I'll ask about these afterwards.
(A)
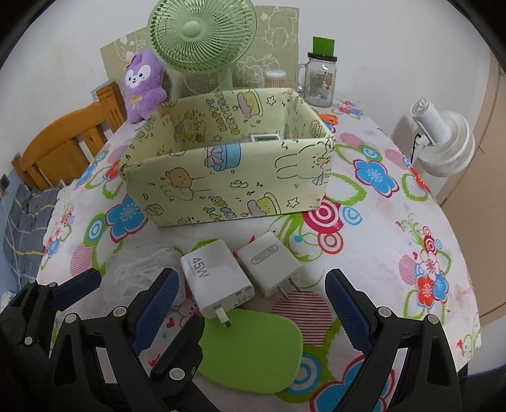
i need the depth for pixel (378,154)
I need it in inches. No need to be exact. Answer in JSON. {"estimate_in": 11}
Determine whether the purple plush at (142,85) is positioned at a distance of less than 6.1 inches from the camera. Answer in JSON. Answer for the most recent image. {"estimate": false}
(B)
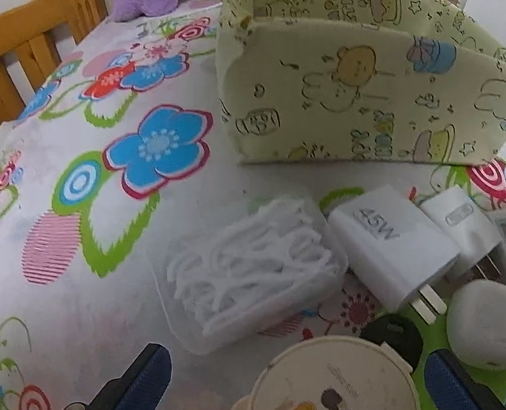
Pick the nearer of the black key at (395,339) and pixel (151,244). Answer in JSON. {"estimate": "black key at (395,339)"}
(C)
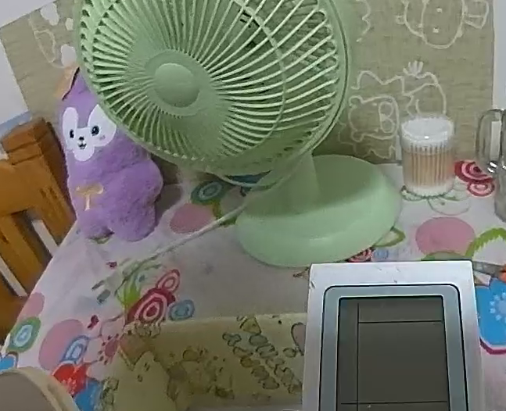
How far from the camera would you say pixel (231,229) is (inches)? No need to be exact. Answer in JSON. {"estimate_in": 21}
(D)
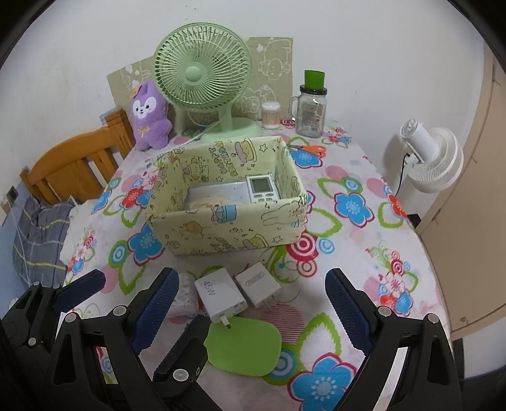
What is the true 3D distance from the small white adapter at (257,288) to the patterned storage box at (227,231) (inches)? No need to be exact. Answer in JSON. {"estimate_in": 3}
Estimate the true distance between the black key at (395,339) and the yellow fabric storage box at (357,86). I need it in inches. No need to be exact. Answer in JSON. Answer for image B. {"estimate_in": 5}
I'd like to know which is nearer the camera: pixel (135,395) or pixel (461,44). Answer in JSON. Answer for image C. {"estimate": "pixel (135,395)"}
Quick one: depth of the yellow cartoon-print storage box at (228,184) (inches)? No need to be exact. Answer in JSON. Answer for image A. {"estimate_in": 7}
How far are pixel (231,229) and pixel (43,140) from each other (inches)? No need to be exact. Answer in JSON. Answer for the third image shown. {"estimate_in": 12}
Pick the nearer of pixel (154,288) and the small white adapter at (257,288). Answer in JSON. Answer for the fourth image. {"estimate": "pixel (154,288)"}
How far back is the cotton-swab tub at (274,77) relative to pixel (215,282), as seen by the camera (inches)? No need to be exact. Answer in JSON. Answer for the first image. {"estimate_in": 10}
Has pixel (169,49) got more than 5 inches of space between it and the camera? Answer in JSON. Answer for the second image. {"estimate": true}
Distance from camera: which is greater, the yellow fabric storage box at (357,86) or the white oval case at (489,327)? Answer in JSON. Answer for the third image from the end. {"estimate": "yellow fabric storage box"}
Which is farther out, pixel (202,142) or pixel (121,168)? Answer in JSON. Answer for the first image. {"estimate": "pixel (202,142)"}
